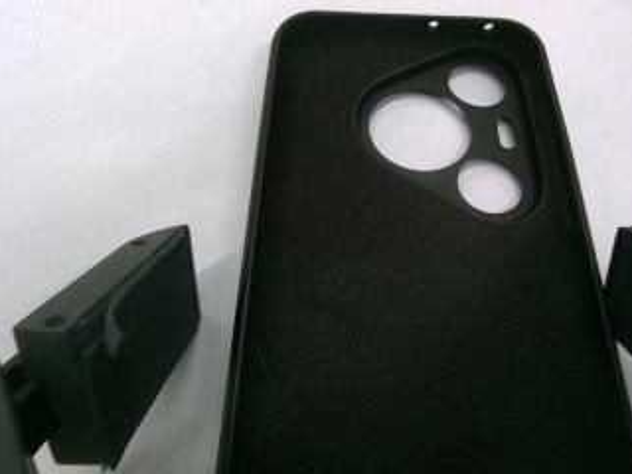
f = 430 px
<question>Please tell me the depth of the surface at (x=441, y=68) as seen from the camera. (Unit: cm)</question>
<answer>Approximately 12.9 cm</answer>
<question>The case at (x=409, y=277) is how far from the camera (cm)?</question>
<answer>Approximately 9.9 cm</answer>
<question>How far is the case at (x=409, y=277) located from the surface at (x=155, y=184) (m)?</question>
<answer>Approximately 0.070 m</answer>
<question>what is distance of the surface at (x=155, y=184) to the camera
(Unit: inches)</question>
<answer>Approximately 4.5 in</answer>
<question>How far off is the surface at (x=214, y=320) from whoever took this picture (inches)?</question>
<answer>Approximately 3.9 in</answer>
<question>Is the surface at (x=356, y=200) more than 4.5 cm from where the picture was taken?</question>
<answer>Yes</answer>
